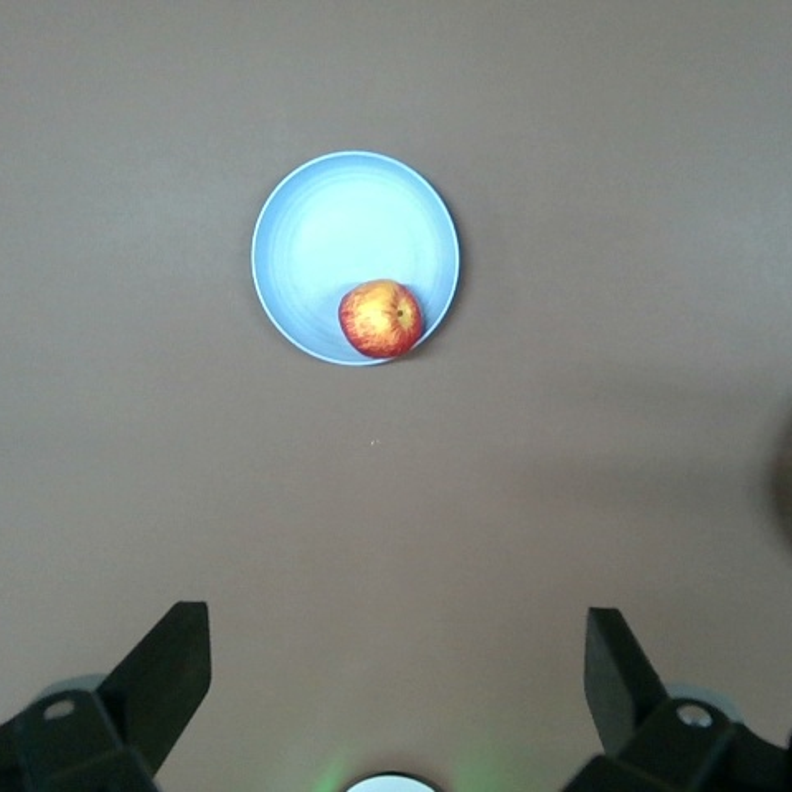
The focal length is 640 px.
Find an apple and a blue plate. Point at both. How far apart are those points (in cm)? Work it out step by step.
Apple: pixel (380, 317), depth ≈ 58.0 cm
Blue plate: pixel (355, 218), depth ≈ 61.8 cm
Gap in the image plane ≈ 10.5 cm
Depth gap = 61.8 - 58.0 = 3.8 cm
Distance = sqrt(gap in the image plane^2 + depth gap^2) = sqrt(10.5^2 + 3.8^2) = 11.2 cm
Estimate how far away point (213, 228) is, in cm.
63.2
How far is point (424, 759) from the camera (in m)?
0.725
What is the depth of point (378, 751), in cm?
72.6
